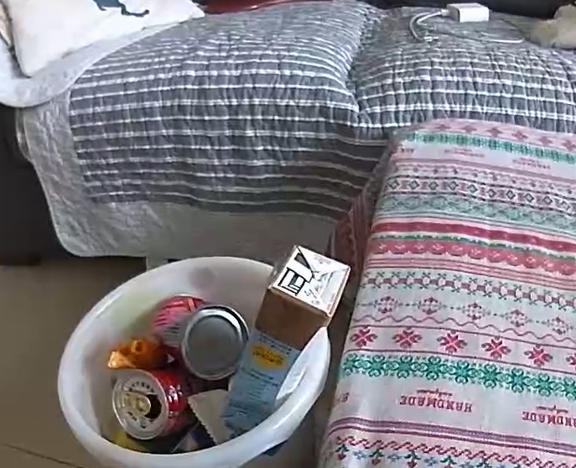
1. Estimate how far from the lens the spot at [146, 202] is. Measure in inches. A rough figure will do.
30 in
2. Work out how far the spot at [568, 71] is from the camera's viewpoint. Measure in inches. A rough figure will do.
22 in
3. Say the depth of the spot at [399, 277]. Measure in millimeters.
306 mm
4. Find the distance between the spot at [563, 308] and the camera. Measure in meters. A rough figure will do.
0.27 m
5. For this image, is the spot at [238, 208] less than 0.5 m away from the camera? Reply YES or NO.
NO
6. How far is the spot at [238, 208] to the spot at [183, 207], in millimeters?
87 mm
